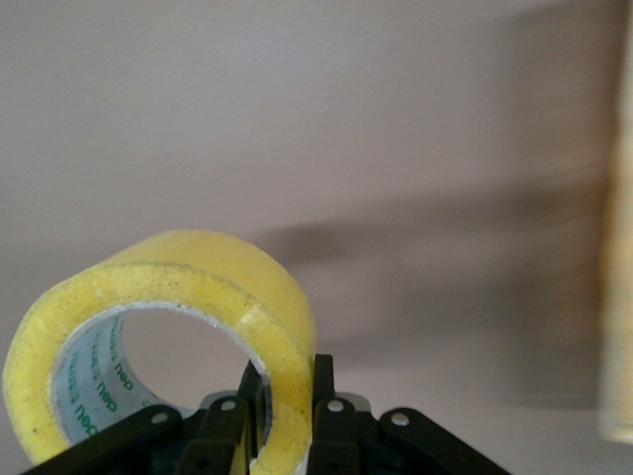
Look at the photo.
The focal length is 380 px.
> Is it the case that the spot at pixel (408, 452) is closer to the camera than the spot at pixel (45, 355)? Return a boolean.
True
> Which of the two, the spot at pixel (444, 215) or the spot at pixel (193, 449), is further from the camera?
The spot at pixel (444, 215)
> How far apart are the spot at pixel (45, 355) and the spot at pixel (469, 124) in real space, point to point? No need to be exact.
25 centimeters
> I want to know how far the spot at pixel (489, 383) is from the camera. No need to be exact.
30 centimeters
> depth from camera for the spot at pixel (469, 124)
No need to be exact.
25 centimeters
